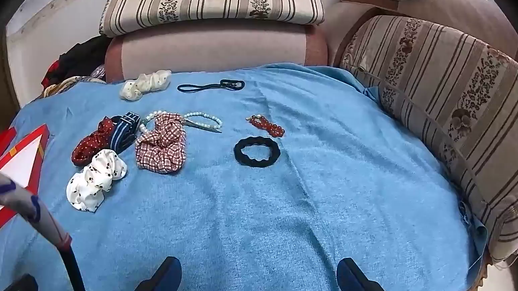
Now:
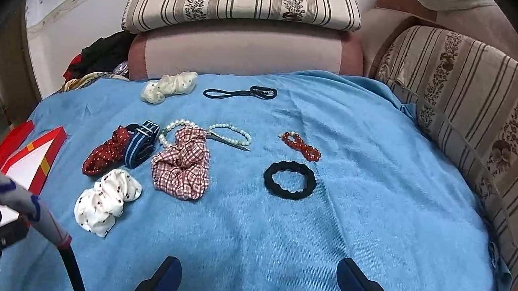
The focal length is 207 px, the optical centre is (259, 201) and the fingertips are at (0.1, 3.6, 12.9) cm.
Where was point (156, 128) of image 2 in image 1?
[137, 118]
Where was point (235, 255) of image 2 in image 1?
[211, 211]
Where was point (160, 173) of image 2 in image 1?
[143, 152]
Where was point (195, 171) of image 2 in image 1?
[173, 148]
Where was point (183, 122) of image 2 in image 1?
[160, 113]
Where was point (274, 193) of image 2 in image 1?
[243, 163]
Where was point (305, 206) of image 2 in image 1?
[272, 171]
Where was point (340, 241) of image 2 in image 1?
[304, 195]
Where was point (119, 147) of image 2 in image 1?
[105, 135]
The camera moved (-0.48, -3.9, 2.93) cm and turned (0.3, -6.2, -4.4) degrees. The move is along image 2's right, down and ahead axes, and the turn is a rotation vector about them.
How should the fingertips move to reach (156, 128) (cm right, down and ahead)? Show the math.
Same point in image 1: (137, 118)
Lens distortion: too large to triangulate
Depth by eye ≈ 25.1 cm
Right of the camera ≈ -14.5 cm
Down from the camera ≈ -10.2 cm
From the fingertips = (right, down, depth) − fingertips = (-14.5, -10.2, 25.1) − (0.1, 3.6, 12.9) = (-14.6, -13.8, 12.2) cm
Between the fingers? no
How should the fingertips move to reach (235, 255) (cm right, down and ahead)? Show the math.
Same point in image 1: (211, 211)
Lens distortion: small
With the camera's turn undone = (211, 211) rotated by (-0.3, 6.2, 4.4) degrees = (233, 209)
Shift in y = 209 − 255 = -46 px
Pixels from centre = 209 − 201 = 8 px
Depth = (focal length × move down − pixels from centre × move ahead) / shift = (207 × (-3.9) − 8 × 2.93) / (-46) = (-807.3 − 23.44) / (-46) = -830.74 / (-46) = 18.1 cm
Right of the camera ≈ -2.2 cm
Down from the camera ≈ 4.9 cm
From the fingertips = (right, down, depth) − fingertips = (-2.2, 4.9, 18.1) − (0.1, 3.6, 12.9) = (-2.3, 1.3, 5.2) cm
Between the fingers? no
